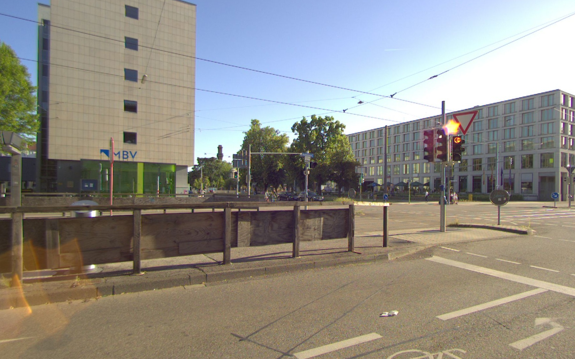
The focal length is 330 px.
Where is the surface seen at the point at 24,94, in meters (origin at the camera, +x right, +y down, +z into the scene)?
(-22.10, -6.87, 28.24)

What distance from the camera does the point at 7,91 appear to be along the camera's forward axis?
87.6 ft

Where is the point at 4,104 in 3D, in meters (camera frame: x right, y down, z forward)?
(-21.59, -5.46, 25.59)

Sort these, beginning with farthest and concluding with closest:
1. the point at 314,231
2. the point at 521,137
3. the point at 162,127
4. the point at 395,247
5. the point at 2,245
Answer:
the point at 521,137 → the point at 162,127 → the point at 395,247 → the point at 314,231 → the point at 2,245

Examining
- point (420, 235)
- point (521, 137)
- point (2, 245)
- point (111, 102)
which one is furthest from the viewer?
point (521, 137)

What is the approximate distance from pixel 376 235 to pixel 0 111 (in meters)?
30.6

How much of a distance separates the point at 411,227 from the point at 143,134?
33.0 metres

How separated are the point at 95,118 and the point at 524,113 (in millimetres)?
84738

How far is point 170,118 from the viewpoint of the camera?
38336 millimetres

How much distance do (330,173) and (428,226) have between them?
48.4m

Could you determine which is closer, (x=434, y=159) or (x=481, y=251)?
(x=481, y=251)

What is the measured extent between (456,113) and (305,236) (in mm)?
7634

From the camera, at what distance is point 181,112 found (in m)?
39.0

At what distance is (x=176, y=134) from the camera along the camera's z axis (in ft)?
127

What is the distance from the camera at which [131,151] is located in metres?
36.3

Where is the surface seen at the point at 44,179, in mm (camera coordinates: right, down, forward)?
(-34225, -13, 46844)

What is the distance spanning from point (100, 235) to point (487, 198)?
545 inches

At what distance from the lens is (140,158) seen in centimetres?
3673

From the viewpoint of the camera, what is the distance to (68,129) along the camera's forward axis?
33.6 metres

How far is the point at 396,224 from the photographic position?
13499 millimetres

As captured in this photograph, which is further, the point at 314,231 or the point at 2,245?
the point at 314,231

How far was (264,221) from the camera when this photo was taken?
20.3 ft

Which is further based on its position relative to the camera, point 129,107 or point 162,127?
point 129,107
